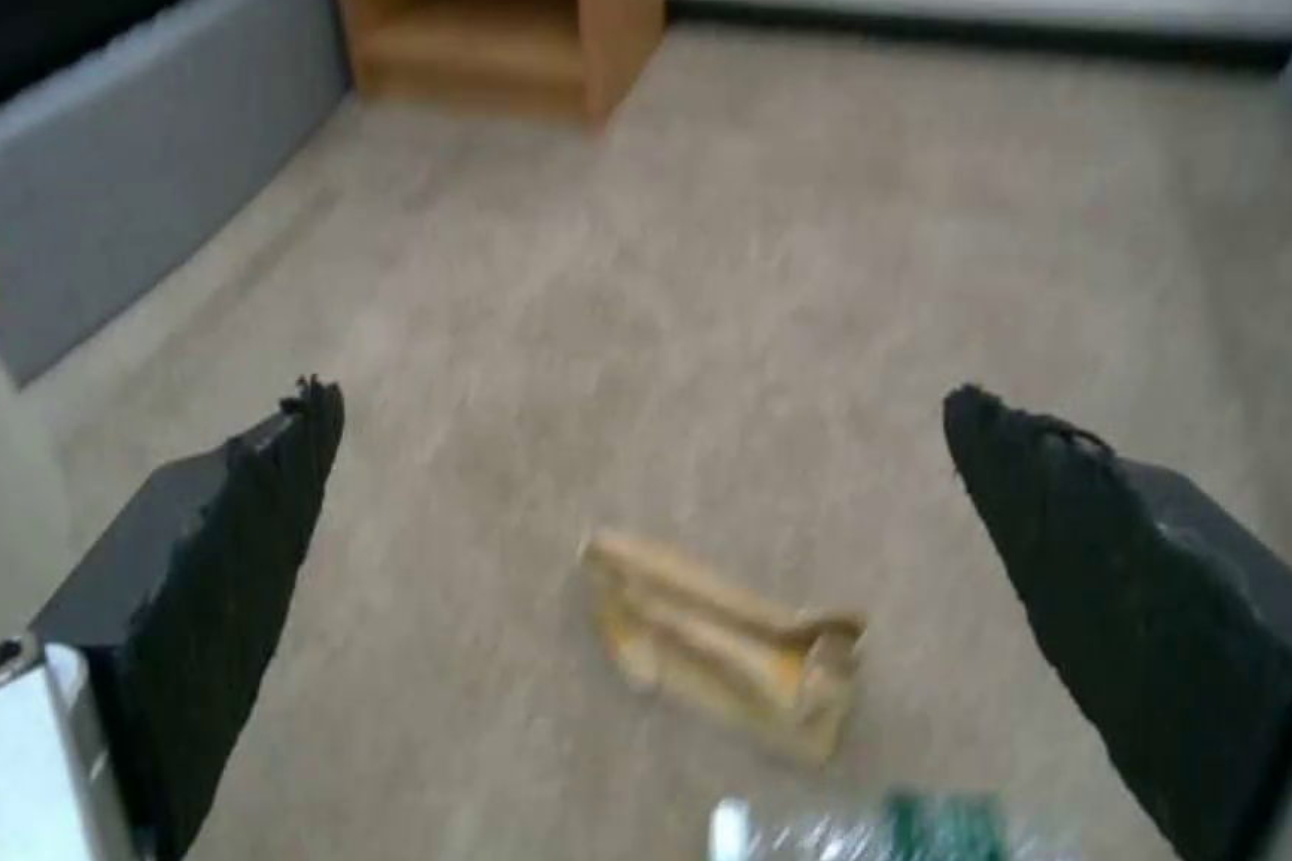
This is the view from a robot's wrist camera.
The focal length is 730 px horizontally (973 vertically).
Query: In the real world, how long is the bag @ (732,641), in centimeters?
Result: around 17.6 centimetres
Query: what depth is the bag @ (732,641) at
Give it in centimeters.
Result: around 45.9 centimetres
